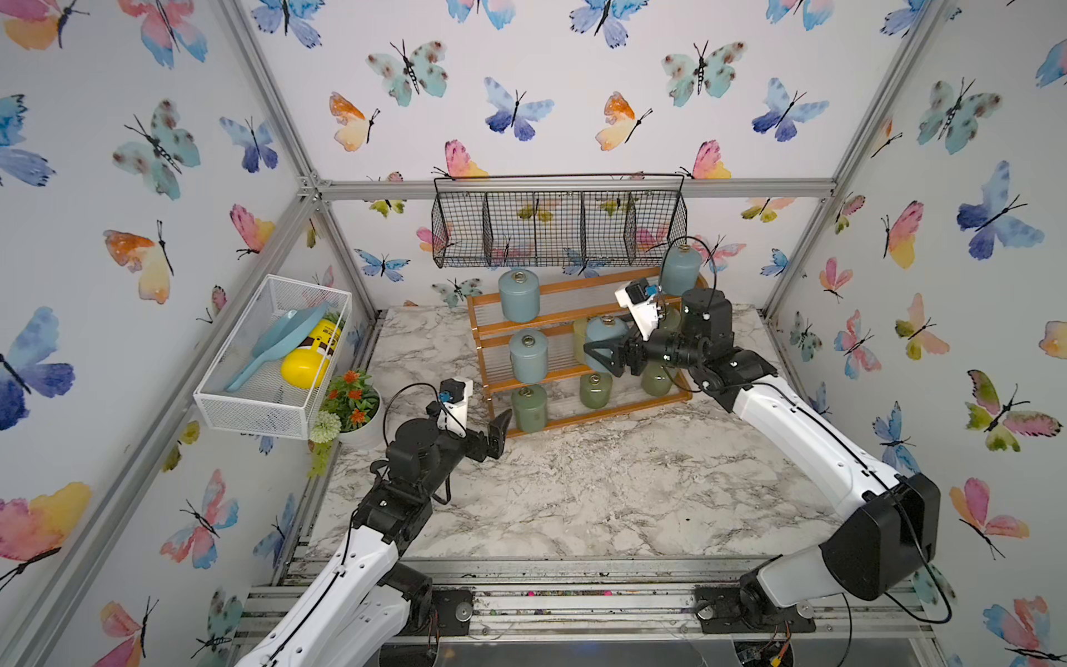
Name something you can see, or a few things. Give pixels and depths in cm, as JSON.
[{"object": "green canister", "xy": [529, 401], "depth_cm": 92.1}, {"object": "potted orange flower plant", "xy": [350, 414], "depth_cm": 86.4}, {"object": "yellow mustard bottle", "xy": [305, 366], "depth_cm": 71.0}]
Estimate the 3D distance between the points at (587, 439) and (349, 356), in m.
0.716
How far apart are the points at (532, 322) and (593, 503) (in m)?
0.403
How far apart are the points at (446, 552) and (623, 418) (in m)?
0.486
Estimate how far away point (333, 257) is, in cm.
108.3
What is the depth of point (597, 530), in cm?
85.1
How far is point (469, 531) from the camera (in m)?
0.850
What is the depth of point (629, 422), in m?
1.004
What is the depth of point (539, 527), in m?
0.853
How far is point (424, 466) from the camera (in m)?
0.577
